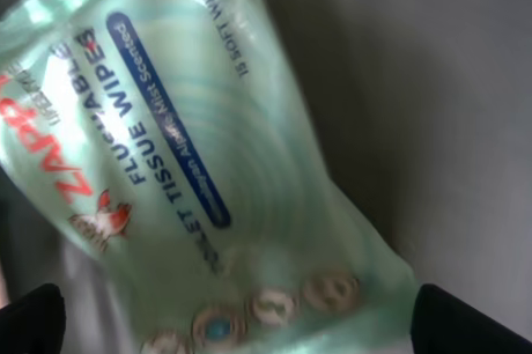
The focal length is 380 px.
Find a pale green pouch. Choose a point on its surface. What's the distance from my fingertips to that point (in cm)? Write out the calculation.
Where the fingertips would meet: at (227, 306), depth ~ 9.5 cm
Pale green pouch: at (123, 89), depth ~ 7.6 cm
Ahead = object depth - fingertip depth = 7.6 - 9.5 = -1.9 cm
Right of the fingertips ~ -2.1 cm
Down from the fingertips ~ -5.1 cm
Distance = sqrt(ahead**2 + right**2 + down**2) = sqrt((-1.9)**2 + (-2.1)**2 + (-5.1)**2) = 5.8 cm
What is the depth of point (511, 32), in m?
0.090
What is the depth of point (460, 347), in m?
0.067
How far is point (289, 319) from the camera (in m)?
0.095
